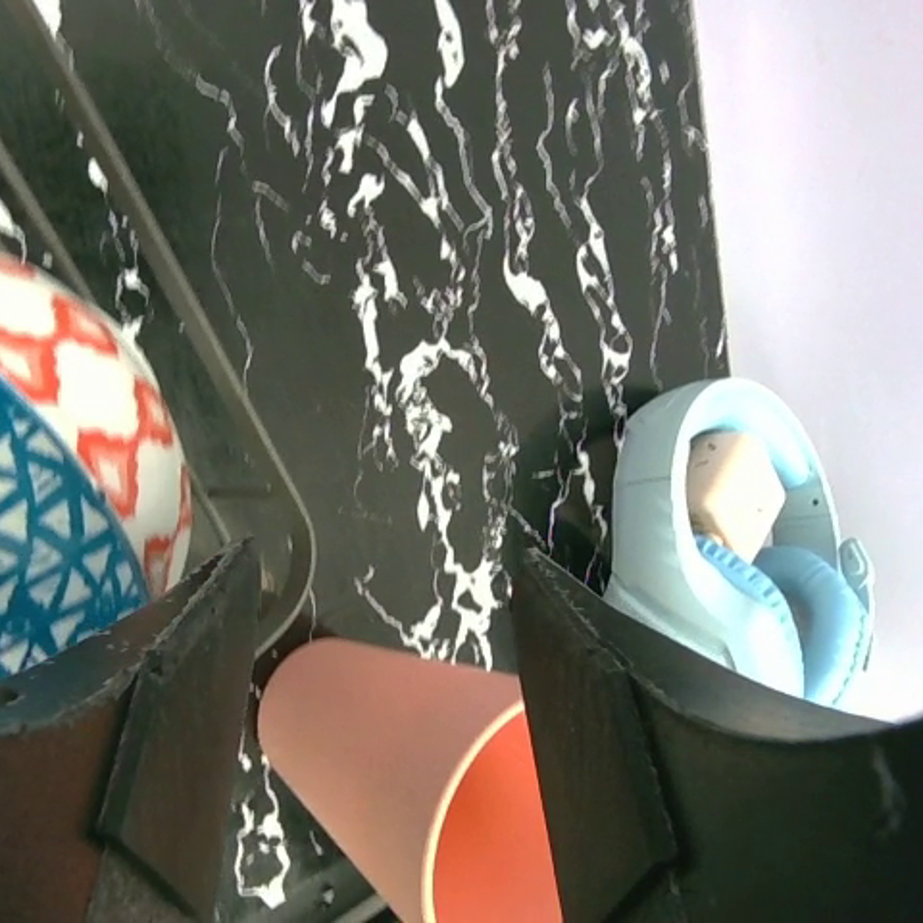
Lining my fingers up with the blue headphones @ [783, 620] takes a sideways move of 19.1 centimetres right.
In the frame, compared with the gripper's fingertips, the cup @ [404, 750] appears lower.
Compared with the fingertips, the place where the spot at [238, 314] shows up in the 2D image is higher.
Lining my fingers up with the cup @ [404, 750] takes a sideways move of 0.5 centimetres right.
